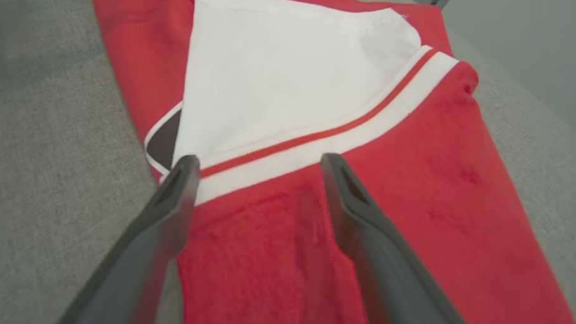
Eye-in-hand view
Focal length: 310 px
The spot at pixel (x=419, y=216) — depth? 130 millimeters
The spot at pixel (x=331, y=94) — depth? 155 millimeters
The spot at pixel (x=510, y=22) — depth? 523 millimeters
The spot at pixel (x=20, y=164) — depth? 119 millimeters
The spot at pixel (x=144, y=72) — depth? 144 millimeters
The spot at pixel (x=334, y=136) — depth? 141 millimeters
